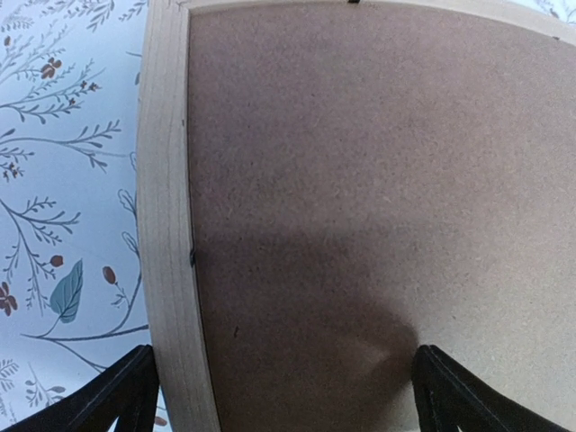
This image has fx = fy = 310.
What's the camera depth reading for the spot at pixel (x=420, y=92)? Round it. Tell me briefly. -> The depth is 11 centimetres.
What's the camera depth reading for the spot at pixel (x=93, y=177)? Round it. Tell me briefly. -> The depth is 12 centimetres.
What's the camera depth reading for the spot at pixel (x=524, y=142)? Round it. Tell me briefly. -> The depth is 11 centimetres.
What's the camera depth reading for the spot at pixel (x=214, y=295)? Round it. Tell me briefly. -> The depth is 10 centimetres.
